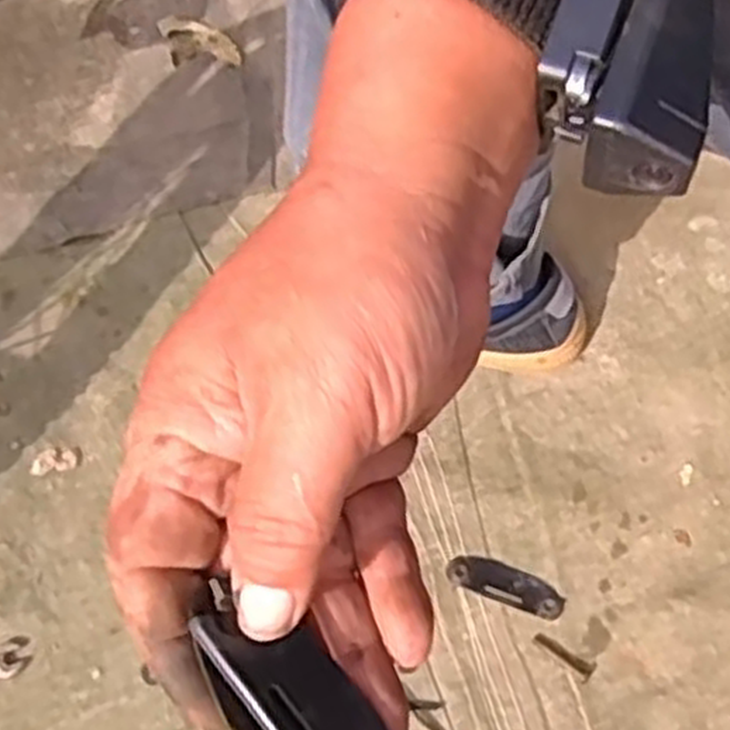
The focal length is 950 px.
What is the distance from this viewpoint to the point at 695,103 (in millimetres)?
243

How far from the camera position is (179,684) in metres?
0.228

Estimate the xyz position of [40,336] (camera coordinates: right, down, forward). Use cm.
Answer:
(-26.0, -2.4, 79.3)

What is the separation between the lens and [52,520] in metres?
0.715

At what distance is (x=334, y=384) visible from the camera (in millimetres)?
216

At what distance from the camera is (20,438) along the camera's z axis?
0.750 meters

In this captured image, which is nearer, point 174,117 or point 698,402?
point 698,402

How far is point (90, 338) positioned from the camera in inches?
31.01

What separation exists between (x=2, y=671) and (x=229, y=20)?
62.4cm

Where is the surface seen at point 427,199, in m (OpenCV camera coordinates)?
(0.016, -0.041, 0.236)

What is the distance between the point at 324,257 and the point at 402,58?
2.32 inches

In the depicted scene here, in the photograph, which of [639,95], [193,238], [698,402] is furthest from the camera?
[193,238]

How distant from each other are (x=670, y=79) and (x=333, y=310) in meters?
0.110

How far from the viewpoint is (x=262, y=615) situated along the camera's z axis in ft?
0.761

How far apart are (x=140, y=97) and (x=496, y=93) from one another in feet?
2.333

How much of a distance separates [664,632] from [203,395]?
1.744ft

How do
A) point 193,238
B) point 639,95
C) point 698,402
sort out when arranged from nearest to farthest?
point 639,95 < point 698,402 < point 193,238

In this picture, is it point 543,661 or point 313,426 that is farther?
point 543,661

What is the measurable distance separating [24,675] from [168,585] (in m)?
0.492

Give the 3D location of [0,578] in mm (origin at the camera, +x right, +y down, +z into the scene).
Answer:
(-255, 150, 699)

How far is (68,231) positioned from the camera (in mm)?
828

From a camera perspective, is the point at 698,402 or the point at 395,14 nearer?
the point at 395,14

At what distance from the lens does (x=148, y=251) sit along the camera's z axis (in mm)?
821
